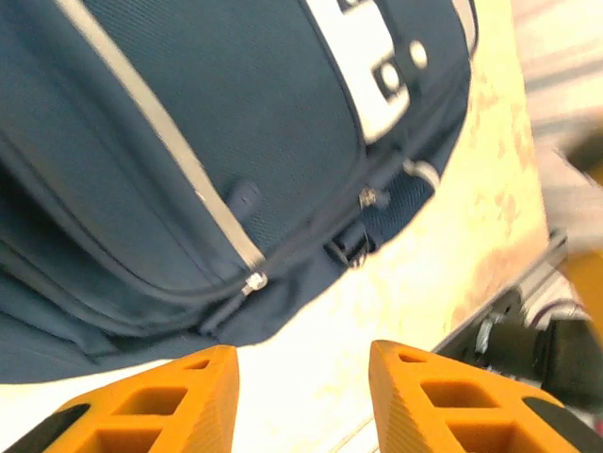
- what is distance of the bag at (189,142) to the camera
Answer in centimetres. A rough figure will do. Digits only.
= 16
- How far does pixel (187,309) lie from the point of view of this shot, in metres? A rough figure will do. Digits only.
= 0.17
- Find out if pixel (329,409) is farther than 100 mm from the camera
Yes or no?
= yes
